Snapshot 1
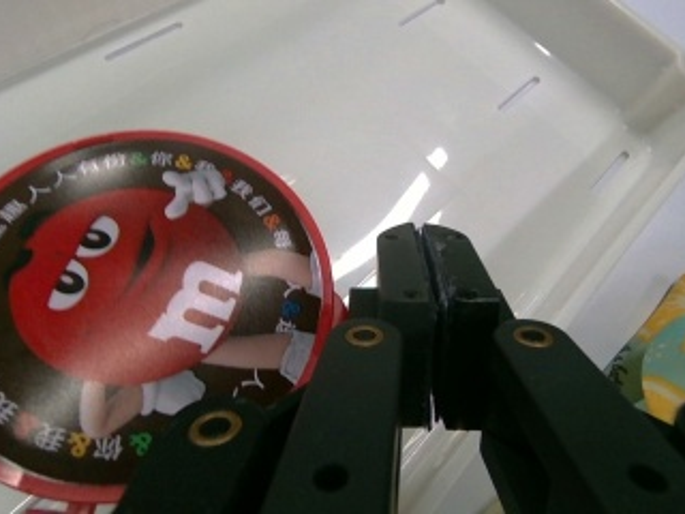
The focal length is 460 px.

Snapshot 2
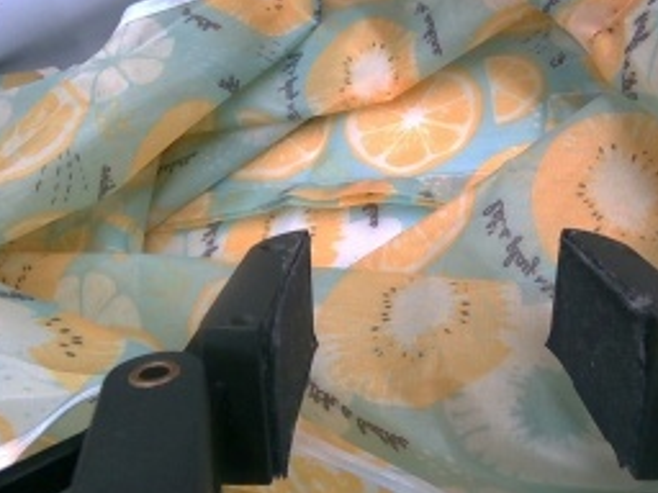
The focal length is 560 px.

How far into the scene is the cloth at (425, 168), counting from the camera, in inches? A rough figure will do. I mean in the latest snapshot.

7

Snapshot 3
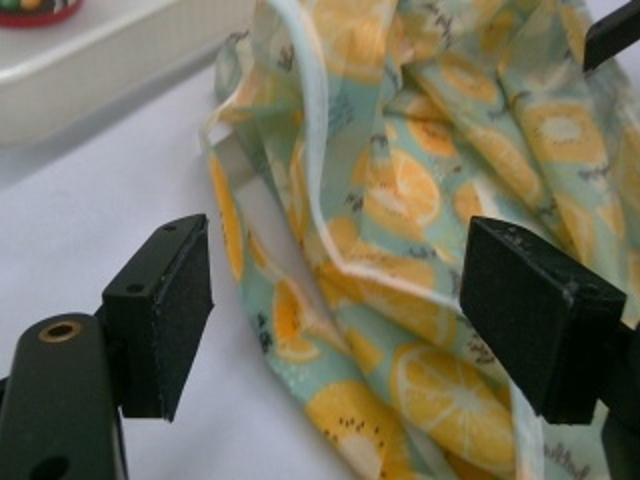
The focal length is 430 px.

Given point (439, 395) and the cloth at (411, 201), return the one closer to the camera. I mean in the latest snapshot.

point (439, 395)

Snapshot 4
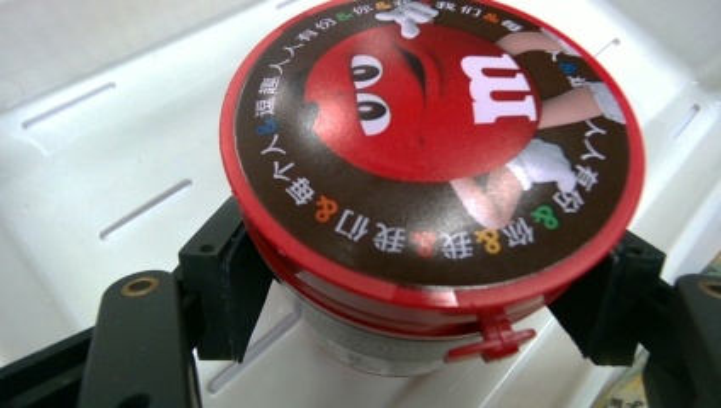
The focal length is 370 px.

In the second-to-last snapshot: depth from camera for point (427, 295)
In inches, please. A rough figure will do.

6

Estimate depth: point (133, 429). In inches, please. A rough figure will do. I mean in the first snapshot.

3

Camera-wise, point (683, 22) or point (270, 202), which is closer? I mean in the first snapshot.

point (270, 202)

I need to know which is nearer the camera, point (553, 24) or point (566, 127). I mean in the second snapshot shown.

point (566, 127)

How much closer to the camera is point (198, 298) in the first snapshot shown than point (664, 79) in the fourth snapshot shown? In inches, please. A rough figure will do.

5

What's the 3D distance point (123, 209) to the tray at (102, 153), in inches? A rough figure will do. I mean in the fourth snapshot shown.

1

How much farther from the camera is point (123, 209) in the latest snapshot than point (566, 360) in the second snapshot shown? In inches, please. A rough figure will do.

1

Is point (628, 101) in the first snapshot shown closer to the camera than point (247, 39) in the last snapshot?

no

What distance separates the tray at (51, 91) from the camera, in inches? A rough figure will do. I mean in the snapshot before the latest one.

6

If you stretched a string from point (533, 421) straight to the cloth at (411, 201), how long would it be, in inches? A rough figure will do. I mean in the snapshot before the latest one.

4

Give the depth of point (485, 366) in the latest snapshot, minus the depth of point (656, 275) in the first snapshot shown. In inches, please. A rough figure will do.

-2

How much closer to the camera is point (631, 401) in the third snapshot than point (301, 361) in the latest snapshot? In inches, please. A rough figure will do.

2

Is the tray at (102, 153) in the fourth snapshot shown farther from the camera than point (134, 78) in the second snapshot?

no

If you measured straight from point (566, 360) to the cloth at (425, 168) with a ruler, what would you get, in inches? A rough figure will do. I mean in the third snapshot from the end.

4

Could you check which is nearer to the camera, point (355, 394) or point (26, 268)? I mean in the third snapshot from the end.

point (355, 394)

